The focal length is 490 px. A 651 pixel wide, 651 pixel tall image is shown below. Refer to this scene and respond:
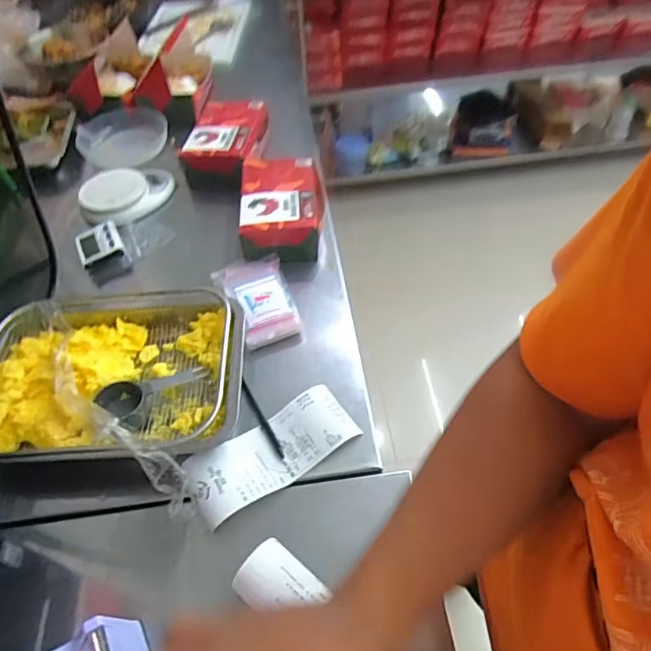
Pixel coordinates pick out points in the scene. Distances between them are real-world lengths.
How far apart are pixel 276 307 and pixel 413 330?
5.908 feet

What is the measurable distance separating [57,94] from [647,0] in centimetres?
228.8

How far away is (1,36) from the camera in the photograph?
106.3 centimetres

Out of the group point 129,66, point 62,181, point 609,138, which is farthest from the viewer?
point 609,138

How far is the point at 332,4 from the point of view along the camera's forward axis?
173.2 cm

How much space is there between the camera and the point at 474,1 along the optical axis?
177.5cm

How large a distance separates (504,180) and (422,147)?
15.26 inches

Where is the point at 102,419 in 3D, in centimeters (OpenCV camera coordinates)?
(-23.4, 9.9, 51.2)

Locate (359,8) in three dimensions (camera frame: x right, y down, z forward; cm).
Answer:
(12.2, -113.6, 175.2)

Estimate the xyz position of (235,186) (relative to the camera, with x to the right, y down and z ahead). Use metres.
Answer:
(-0.151, -0.232, 0.817)

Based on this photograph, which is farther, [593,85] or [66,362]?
[593,85]

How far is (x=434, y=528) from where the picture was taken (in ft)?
1.154

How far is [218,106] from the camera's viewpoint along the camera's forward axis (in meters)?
0.893

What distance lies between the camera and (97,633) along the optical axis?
38.9cm

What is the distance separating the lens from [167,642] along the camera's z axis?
12.96 inches

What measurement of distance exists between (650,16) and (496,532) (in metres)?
2.499

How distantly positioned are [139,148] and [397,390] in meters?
1.756

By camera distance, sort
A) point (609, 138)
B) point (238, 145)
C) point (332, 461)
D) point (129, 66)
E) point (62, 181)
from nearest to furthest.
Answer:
point (332, 461), point (238, 145), point (62, 181), point (129, 66), point (609, 138)

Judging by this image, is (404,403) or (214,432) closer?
(214,432)

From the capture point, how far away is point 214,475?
51.6cm

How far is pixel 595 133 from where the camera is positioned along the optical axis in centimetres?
214.6

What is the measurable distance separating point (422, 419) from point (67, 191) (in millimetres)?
1903

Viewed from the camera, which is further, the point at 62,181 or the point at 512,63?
the point at 512,63
